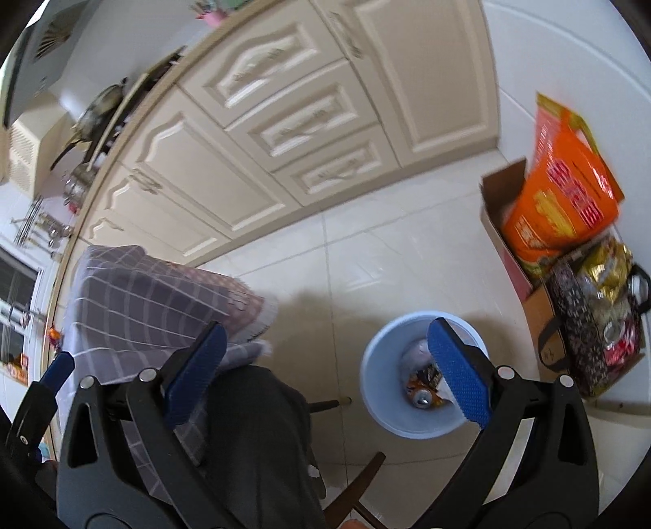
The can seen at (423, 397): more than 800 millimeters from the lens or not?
Nope
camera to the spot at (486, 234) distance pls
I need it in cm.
About 67.5 centimeters
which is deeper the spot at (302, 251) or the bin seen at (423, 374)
The spot at (302, 251)
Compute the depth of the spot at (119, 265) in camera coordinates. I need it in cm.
About 27.9 centimeters
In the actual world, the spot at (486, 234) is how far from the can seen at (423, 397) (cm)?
About 51.5 centimeters
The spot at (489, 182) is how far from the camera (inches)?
About 21.8 inches
